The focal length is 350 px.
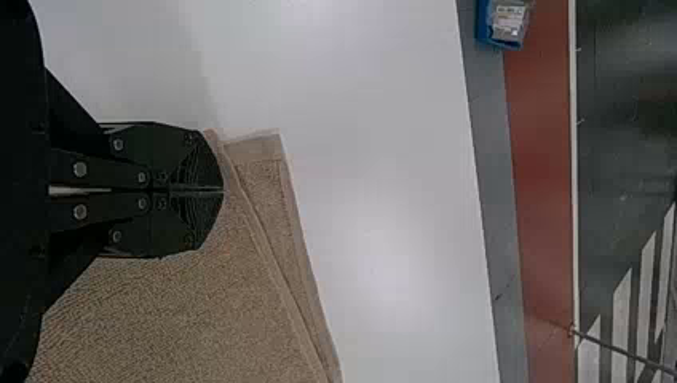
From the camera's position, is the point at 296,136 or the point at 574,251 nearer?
the point at 296,136

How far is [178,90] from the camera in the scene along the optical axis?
202mm

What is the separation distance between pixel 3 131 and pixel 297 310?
20.3 centimetres

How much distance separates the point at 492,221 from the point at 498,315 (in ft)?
2.17

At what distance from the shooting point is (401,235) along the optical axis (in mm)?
334

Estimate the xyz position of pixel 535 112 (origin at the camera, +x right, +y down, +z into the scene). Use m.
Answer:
(1.238, -0.489, 2.159)

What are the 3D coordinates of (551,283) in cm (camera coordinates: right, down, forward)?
(164.7, 72.2, 265.4)

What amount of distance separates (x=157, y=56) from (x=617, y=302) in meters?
4.99

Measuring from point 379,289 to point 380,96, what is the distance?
176 mm

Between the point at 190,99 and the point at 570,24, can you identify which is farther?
the point at 570,24

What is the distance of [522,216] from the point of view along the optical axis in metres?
2.23

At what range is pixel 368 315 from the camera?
32.2cm

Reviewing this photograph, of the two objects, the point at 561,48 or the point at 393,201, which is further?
the point at 561,48

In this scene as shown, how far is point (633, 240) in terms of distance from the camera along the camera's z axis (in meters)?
3.88

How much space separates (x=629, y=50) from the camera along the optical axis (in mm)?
3060

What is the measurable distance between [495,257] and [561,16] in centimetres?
161.3

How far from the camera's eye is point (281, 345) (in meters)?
0.26

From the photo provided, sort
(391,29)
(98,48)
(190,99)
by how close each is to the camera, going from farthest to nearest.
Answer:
1. (391,29)
2. (190,99)
3. (98,48)

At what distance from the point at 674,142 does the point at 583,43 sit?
3316mm

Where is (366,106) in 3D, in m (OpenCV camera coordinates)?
(0.023, -0.070, 0.287)

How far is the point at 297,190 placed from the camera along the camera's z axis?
0.848ft

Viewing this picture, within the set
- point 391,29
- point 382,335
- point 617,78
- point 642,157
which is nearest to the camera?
point 391,29

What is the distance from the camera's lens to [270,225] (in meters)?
0.23
